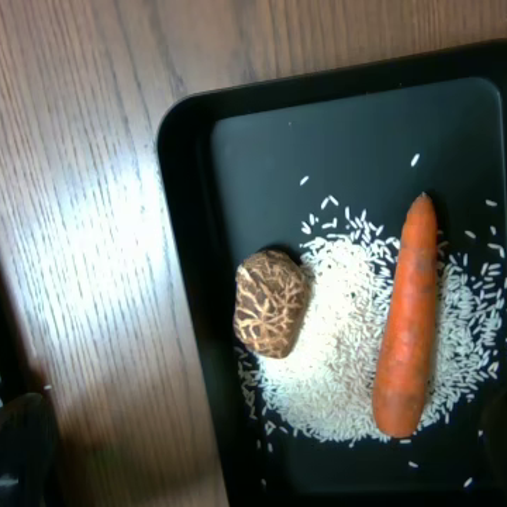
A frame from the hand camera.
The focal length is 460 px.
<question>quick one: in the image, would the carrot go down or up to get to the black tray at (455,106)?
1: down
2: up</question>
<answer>2</answer>
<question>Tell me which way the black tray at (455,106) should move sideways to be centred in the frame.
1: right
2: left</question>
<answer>2</answer>
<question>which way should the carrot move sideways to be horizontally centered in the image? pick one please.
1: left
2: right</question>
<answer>1</answer>
